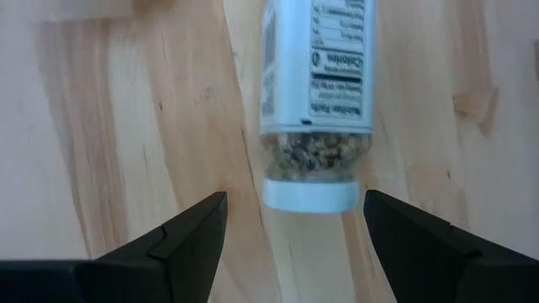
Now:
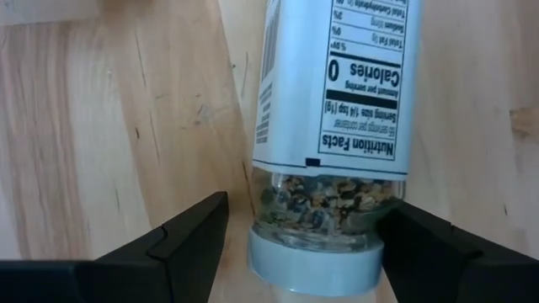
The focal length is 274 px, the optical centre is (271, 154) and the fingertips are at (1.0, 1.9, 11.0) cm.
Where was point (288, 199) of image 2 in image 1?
[291, 150]
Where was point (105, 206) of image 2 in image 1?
[136, 160]
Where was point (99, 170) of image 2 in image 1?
[132, 132]
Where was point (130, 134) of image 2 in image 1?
[155, 106]
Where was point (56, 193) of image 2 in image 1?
[99, 151]
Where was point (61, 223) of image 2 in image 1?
[103, 175]
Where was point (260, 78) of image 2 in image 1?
[261, 65]
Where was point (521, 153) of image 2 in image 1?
[461, 129]
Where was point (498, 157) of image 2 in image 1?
[443, 131]
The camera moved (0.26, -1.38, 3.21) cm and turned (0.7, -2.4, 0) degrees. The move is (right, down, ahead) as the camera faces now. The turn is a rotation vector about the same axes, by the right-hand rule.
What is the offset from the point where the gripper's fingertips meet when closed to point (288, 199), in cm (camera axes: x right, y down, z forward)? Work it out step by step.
Same point in image 1: (291, 150)
Lens distortion: small
Corrected for the turn = (291, 150) rotated by (-0.7, 2.4, 0) degrees = (303, 153)
Shift in y = 153 − 199 = -46 px
Pixels from centre = 153 − 154 = -1 px
Depth = (focal length × move down − pixels from centre × move ahead) / shift = (274 × (-1.38) − (-1) × 3.21) / (-46) = (-378.12 − (-3.21)) / (-46) = -374.91 / (-46) = 8.2 cm
Right of the camera = (x − centre x) × depth / focal length = (288 − 271) × 8.2 / 274 = 0.5 cm
Down from the camera = (y − centre y) × depth / focal length = (199 − 154) × 8.2 / 274 = 1.3 cm
From the fingertips = (right, down, depth) − fingertips = (0.5, 1.3, 8.2) − (1.0, 1.9, 11.0) = (-0.5, -0.6, -2.8) cm
Would the fingertips close on that exact spot? maybe
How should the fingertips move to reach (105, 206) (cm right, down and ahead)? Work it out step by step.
Same point in image 1: (136, 160)
Lens distortion: small
Corrected for the turn = (136, 160) rotated by (-0.7, 2.4, 0) degrees = (150, 163)
Shift in x = 150 − 105 = 45 px
Pixels from centre = 150 − 271 = -121 px
Depth = (focal length × move right − pixels from centre × move ahead) / shift = (274 × 0.26 − (-121) × 3.21) / 45 = (71.24 − (-388.41)) / 45 = 459.65 / 45 = 10.2 cm
Right of the camera = (x − centre x) × depth / focal length = (105 − 271) × 10.2 / 274 = -6.2 cm
Down from the camera = (y − centre y) × depth / focal length = (206 − 154) × 10.2 / 274 = 1.9 cm
From the fingertips = (right, down, depth) − fingertips = (-6.2, 1.9, 10.2) − (1.0, 1.9, 11.0) = (-7.2, 0.0, -0.8) cm
Would the fingertips close on that exact spot? no
